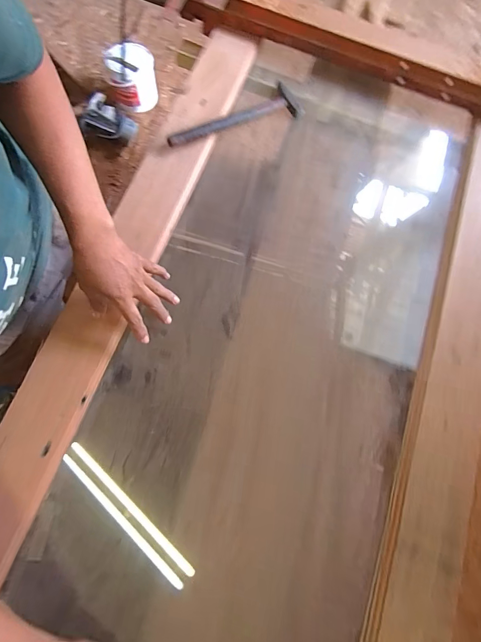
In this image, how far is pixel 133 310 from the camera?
524mm

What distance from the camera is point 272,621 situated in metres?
0.699

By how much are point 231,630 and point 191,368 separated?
0.429m

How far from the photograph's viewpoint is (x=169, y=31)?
5.044ft

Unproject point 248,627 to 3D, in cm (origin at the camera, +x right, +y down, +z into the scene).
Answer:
(0.5, 48.4, 69.0)

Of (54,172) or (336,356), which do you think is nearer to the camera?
(54,172)

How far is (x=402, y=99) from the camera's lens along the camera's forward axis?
0.759m

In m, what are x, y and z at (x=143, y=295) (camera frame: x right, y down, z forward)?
(-0.149, -0.045, 0.536)

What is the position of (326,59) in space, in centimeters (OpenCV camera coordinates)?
(18.6, -57.6, 72.6)

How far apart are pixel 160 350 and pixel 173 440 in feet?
0.465

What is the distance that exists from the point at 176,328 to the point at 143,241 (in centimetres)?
16.4

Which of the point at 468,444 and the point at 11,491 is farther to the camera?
the point at 468,444

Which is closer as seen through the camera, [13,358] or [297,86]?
[13,358]

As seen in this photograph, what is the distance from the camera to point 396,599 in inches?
24.10

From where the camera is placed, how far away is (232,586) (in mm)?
730

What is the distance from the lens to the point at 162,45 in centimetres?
154.4

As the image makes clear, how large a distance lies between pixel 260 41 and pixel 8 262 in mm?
726

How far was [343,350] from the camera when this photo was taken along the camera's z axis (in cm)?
94.8

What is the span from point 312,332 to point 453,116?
57.4 centimetres

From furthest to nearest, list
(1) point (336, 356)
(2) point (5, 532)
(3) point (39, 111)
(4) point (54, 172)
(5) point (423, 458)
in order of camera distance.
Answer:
1. (1) point (336, 356)
2. (5) point (423, 458)
3. (2) point (5, 532)
4. (4) point (54, 172)
5. (3) point (39, 111)

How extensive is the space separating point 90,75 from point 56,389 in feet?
5.094

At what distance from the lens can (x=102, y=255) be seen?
467mm

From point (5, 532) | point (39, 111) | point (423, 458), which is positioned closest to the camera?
point (39, 111)
